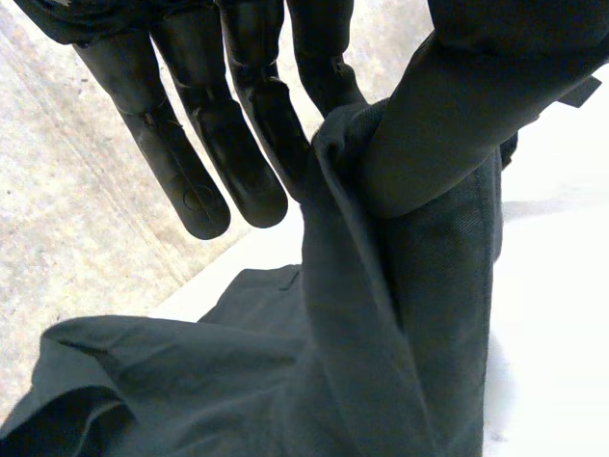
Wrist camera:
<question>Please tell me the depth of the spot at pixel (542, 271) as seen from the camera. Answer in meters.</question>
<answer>0.323 m</answer>
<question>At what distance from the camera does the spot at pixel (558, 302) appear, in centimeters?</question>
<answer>29.2 cm</answer>
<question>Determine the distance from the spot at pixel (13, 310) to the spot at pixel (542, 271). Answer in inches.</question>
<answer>30.1 in</answer>
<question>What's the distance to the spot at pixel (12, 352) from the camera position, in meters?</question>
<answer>0.628 m</answer>
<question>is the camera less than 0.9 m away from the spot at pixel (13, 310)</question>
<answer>Yes</answer>
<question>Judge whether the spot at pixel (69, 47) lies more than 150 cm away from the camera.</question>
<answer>No</answer>
